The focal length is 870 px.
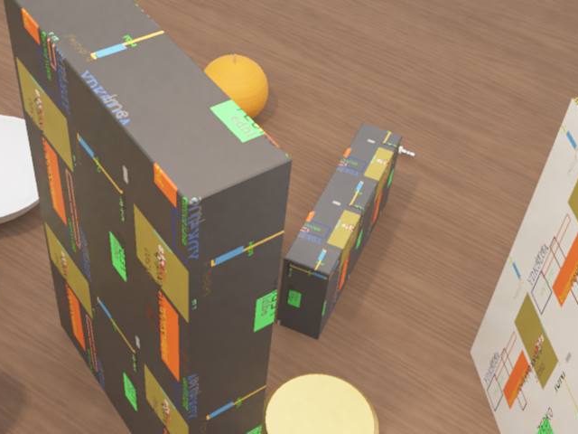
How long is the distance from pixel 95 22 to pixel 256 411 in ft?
0.84

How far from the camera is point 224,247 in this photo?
40.8 centimetres

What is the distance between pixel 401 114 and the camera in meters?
0.92

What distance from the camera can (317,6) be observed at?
104.5cm

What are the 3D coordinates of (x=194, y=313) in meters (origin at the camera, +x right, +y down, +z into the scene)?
(-0.047, 0.047, 0.429)

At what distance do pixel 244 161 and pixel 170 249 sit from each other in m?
0.06

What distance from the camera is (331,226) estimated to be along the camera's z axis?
2.235ft

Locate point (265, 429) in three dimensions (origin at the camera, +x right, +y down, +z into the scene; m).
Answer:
(-0.016, 0.149, 0.609)

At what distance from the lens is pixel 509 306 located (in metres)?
0.63

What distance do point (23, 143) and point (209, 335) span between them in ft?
1.42

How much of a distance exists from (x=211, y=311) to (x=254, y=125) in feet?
0.32

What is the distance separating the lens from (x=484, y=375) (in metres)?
0.69

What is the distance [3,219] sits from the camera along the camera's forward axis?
72.9 cm

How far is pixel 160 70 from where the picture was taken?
43.1 cm

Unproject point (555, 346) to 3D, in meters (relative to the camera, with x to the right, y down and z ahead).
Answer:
(0.172, 0.084, 0.563)

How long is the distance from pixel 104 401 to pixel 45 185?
0.602 ft

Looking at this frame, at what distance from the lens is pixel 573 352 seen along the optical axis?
54.0cm

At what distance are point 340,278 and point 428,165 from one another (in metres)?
0.21
